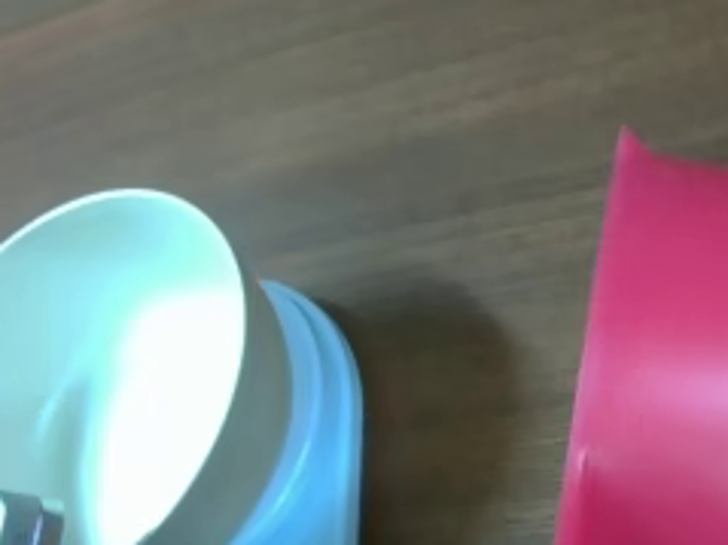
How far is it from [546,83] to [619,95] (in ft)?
0.131

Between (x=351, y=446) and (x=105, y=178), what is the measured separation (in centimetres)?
26.5

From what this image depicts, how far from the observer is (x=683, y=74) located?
1.431 ft

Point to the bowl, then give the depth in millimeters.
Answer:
(68, 394), 466 millimeters

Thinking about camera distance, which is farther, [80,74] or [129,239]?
[80,74]

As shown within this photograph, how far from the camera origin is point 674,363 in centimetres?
11.1

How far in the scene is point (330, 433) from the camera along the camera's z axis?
41.7 cm

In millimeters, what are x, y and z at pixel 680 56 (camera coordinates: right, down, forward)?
(147, -101, 441)

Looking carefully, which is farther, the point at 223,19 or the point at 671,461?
the point at 223,19

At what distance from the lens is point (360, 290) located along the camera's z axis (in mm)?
473

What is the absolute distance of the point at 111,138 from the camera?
61.5 centimetres

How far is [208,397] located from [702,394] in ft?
1.136

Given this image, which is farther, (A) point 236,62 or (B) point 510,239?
(A) point 236,62

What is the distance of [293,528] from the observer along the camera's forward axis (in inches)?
15.93

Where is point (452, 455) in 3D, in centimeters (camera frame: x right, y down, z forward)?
(3.8, 7.6, 41.1)

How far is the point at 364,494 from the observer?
42.4 cm

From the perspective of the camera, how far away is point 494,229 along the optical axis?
45.0 centimetres

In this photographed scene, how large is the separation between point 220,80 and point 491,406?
27.8 cm
